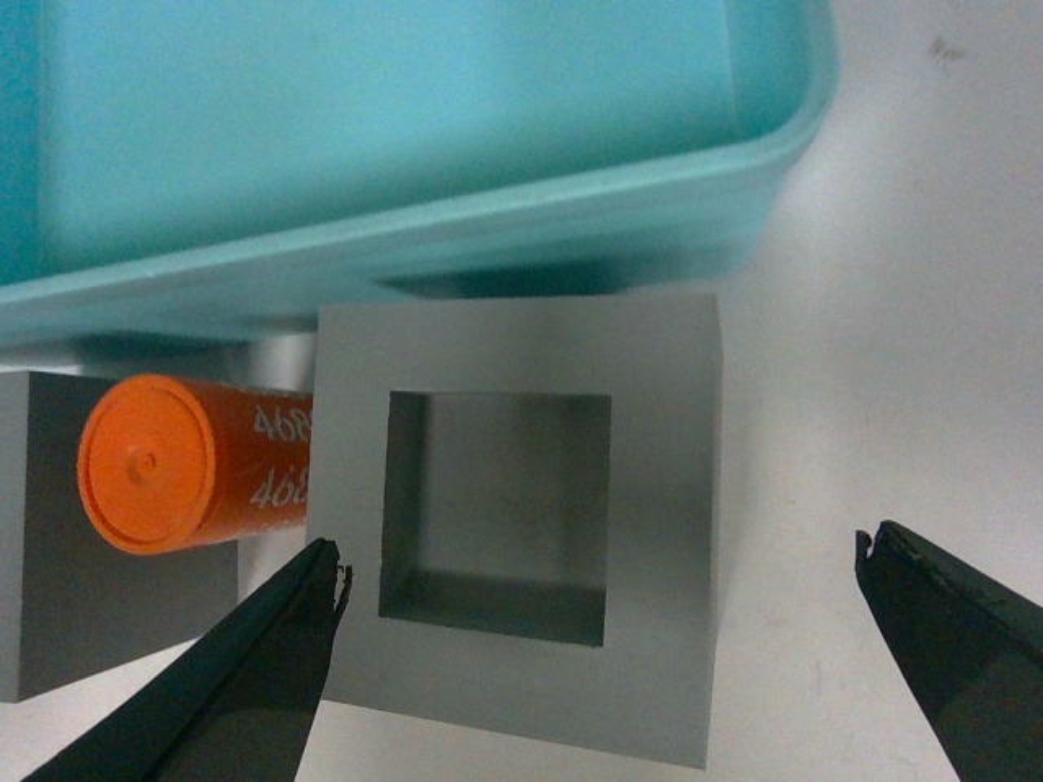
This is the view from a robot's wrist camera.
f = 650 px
| grip width for the square-recess cube | 3.6 inches |
